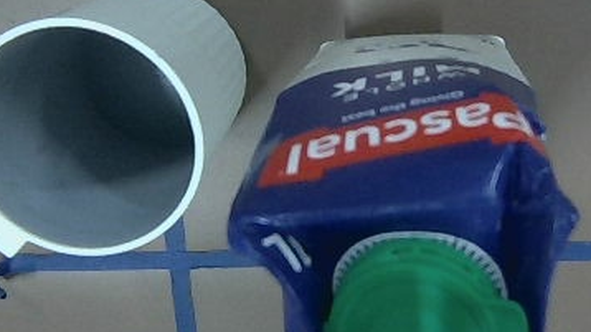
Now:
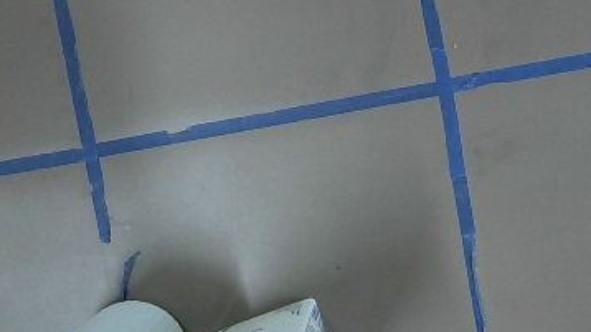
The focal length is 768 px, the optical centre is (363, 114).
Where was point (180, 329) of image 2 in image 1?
[237, 42]
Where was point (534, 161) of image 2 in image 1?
out of view
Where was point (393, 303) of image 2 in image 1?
[576, 47]
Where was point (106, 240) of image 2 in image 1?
out of view
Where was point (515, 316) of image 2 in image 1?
out of view
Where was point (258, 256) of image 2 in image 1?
out of view
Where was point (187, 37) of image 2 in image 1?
out of view
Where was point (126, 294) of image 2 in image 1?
out of view
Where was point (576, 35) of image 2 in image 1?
out of view
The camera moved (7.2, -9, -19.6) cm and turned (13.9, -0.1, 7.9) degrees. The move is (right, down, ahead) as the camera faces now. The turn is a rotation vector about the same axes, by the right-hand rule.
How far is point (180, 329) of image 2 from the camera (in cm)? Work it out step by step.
In image 1: (237, 42)
Lens distortion: small
Without the rotation = (237, 42) rotated by (-13.9, 0.1, -7.9) degrees = (241, 247)
Disparity in y = 247 - 329 = -82 px
Pixels from centre = 247 - 114 = 133 px
Depth = (focal length * move down - pixels from centre * move ahead) / disparity = (768 * (-9) - 133 * (-19.6)) / (-82) = (-6912 - (-2606.8)) / (-82) = -4305.2 / (-82) = 52.5 cm
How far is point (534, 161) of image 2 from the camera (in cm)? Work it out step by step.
In image 1: out of view, so can't triangulate
Estimated depth: about 51.8 cm
